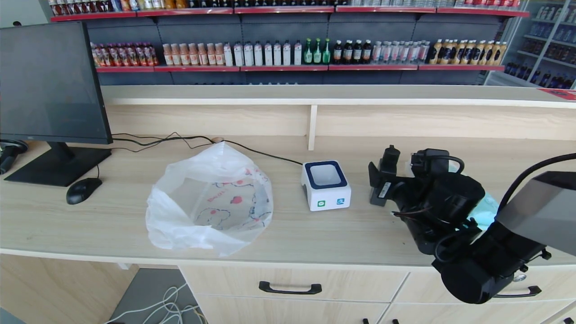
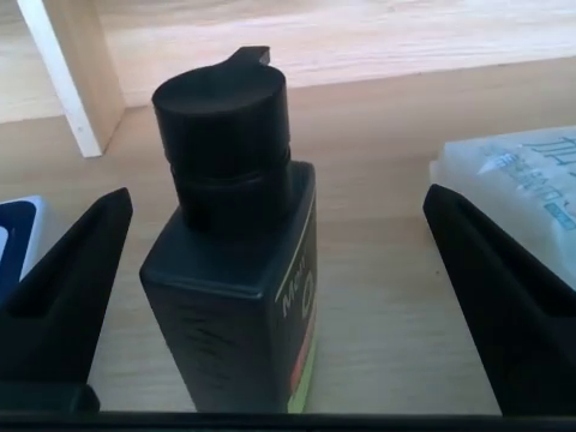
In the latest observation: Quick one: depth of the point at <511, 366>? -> 8.5 cm
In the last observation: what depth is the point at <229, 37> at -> 35.5 cm
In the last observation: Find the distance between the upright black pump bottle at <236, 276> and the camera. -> 9.2 cm
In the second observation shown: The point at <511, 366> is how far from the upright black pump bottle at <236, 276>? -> 6.1 cm
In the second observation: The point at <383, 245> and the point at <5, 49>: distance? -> 37.6 cm
